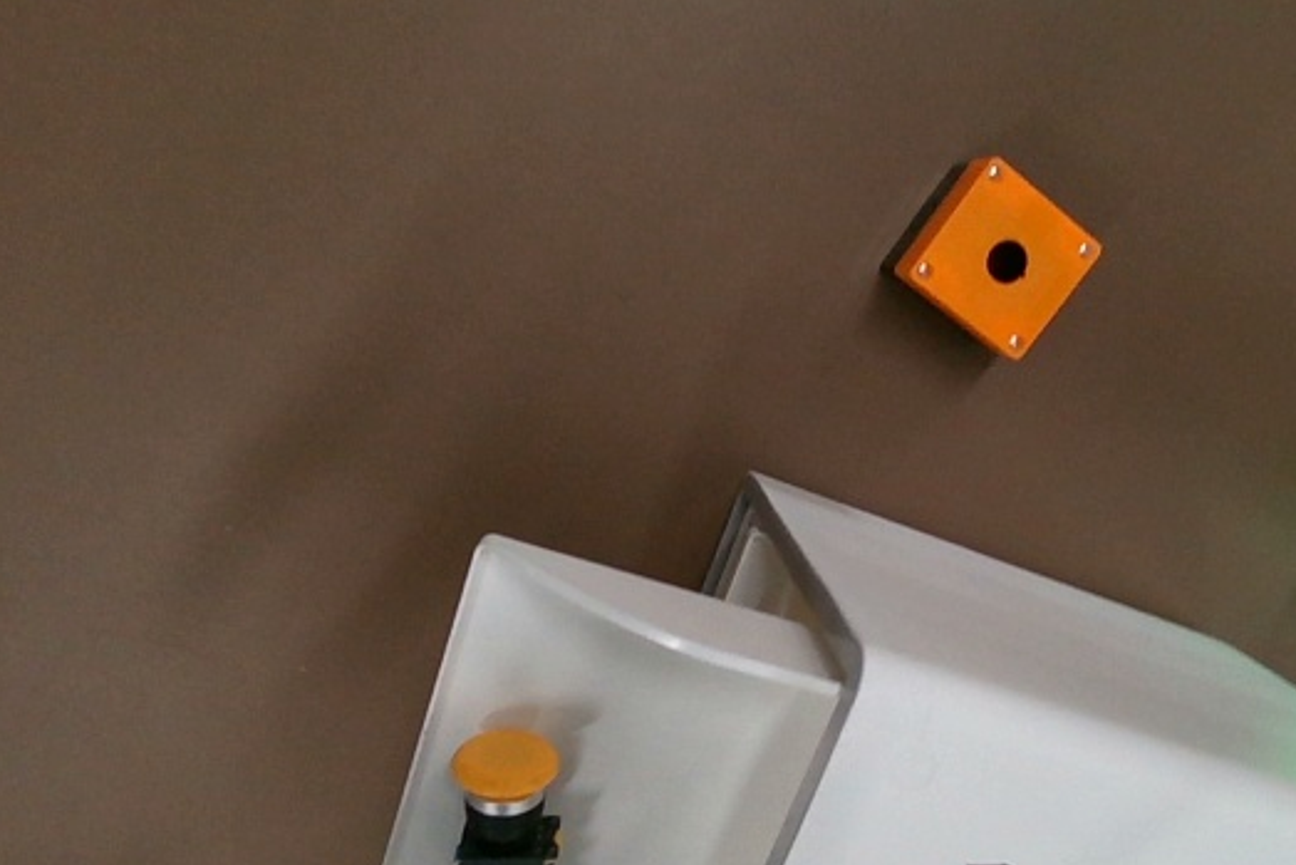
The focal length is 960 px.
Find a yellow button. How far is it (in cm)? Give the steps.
Pixel: (506, 762)
Edge pixels: (452, 765), (558, 765)
Span in the image = 558 − 452 = 106 px
Real span ≈ 3.9 cm
Depth = focal length × real span ÷ span in the image = 960 × 3.9 ÷ 106 = 35.3 cm
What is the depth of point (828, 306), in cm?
55.2
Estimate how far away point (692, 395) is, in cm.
55.9
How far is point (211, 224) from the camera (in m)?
0.50
